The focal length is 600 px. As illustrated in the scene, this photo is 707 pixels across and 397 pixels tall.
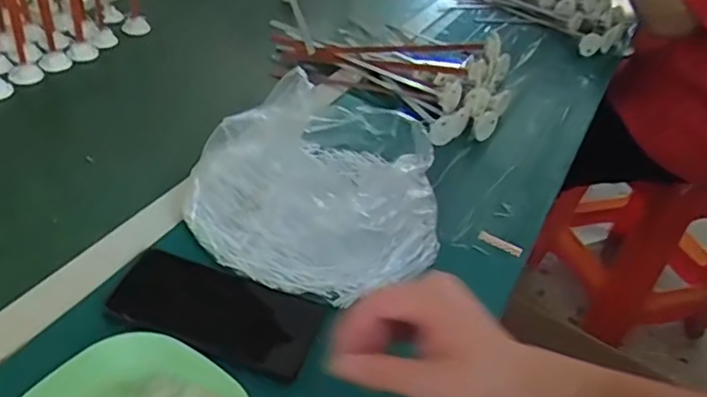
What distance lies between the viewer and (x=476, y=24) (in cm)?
114.9

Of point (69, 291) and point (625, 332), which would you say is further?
point (625, 332)

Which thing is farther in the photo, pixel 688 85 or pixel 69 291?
pixel 688 85

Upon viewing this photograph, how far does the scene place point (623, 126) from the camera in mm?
1189

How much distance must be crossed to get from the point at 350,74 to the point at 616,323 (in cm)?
111.1

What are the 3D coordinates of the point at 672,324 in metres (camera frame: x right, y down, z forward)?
(0.866, 0.341, 1.644)

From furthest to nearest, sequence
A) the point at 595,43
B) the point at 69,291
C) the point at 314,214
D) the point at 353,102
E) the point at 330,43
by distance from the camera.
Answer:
1. the point at 595,43
2. the point at 330,43
3. the point at 353,102
4. the point at 314,214
5. the point at 69,291

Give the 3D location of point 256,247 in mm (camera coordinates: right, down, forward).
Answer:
(-86, 43, 534)

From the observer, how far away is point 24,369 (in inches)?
17.19

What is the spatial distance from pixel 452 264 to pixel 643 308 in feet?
3.74

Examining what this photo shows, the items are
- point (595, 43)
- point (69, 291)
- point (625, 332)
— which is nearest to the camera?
point (69, 291)

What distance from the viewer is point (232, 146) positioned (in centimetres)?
59.3

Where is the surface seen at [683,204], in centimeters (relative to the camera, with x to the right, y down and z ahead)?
(76.0, 1.5, 139.2)

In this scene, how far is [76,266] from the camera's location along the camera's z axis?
50.9 centimetres

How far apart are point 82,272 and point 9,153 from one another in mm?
230

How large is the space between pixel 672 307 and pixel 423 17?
1015 mm

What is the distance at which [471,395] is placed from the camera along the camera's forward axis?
346 millimetres

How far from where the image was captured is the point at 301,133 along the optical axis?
0.64m

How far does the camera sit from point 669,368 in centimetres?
161.0

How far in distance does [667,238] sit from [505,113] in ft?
2.70

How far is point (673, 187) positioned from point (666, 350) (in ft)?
1.80

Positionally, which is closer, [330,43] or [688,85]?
[330,43]

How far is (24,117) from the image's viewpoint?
71.1cm
